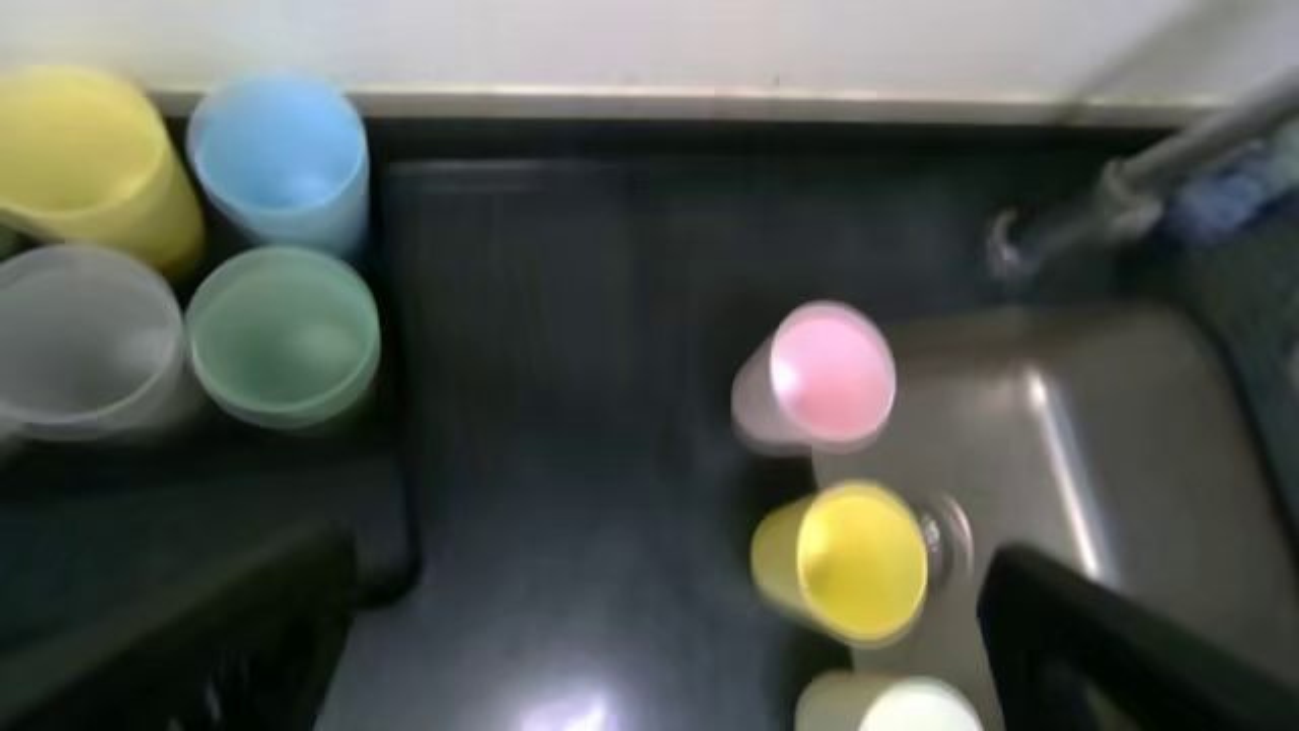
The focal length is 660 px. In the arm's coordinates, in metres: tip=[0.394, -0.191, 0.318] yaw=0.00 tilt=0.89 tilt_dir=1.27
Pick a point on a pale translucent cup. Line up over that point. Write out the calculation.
Pale translucent cup: at (84, 366)
Spot straight below the gripper: (477, 609)
Error right in the picture ≈ -0.185 m
Error up in the picture ≈ 0.091 m
Picture right, in the arm's axes = (cos(yaw), sin(yaw)) = (cos(0.00), sin(0.00)) = (1.000, 0.000)
Picture up, in the arm's axes = (-sin(yaw), cos(yaw)) = (0.000, 1.000)
Move = error right · picture right + error up · picture up = -0.185 · (1.000, 0.000) + 0.091 · (0.000, 1.000) = (-0.185, 0.091) m
Target = tip + move = (0.394, -0.191) + (-0.185, 0.091) = (0.209, -0.100) m
Length of the move = √((-0.185)² + 0.091²) = 0.206 m
Already lined up (within 0.02 m)? 0.206 ≥ 0.02, so no
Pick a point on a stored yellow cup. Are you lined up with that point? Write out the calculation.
Stored yellow cup: at (84, 151)
Spot straight below the gripper: (477, 609)
Error right in the picture ≈ -0.202 m
Error up in the picture ≈ 0.182 m
Picture right, in the arm's axes = (cos(yaw), sin(yaw)) = (cos(0.00), sin(0.00)) = (1.000, 0.000)
Picture up, in the arm's axes = (-sin(yaw), cos(yaw)) = (0.000, 1.000)
Move = error right · picture right + error up · picture up = -0.202 · (1.000, 0.000) + 0.182 · (0.000, 1.000) = (-0.202, 0.182) m
Target = tip + move = (0.394, -0.191) + (-0.202, 0.182) = (0.192, -0.009) m
Length of the move = √((-0.202)² + 0.182²) = 0.272 m
Lined up (within 0.02 m)? 0.272 ≥ 0.02, so no
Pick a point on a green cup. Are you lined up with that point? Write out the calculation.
Green cup: at (285, 334)
Spot straight below the gripper: (477, 609)
Error right in the picture ≈ -0.113 m
Error up in the picture ≈ 0.123 m
Picture right, in the arm's axes = (cos(yaw), sin(yaw)) = (cos(0.00), sin(0.00)) = (1.000, 0.000)
Picture up, in the arm's axes = (-sin(yaw), cos(yaw)) = (0.000, 1.000)
Move = error right · picture right + error up · picture up = -0.113 · (1.000, 0.000) + 0.123 · (0.000, 1.000) = (-0.113, 0.123) m
Target = tip + move = (0.394, -0.191) + (-0.113, 0.123) = (0.281, -0.068) m
Length of the move = √((-0.113)² + 0.123²) = 0.167 m
Lined up (within 0.02 m)? 0.167 ≥ 0.02, so no
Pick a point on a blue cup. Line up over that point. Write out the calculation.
Blue cup: at (283, 157)
Spot straight below the gripper: (477, 609)
Error right in the picture ≈ -0.127 m
Error up in the picture ≈ 0.205 m
Picture right, in the arm's axes = (cos(yaw), sin(yaw)) = (cos(0.00), sin(0.00)) = (1.000, 0.000)
Picture up, in the arm's axes = (-sin(yaw), cos(yaw)) = (0.000, 1.000)
Move = error right · picture right + error up · picture up = -0.127 · (1.000, 0.000) + 0.205 · (0.000, 1.000) = (-0.127, 0.205) m
Target = tip + move = (0.394, -0.191) + (-0.127, 0.205) = (0.267, 0.014) m
Length of the move = √((-0.127)² + 0.205²) = 0.241 m
Already lined up (within 0.02 m)? 0.241 ≥ 0.02, so no
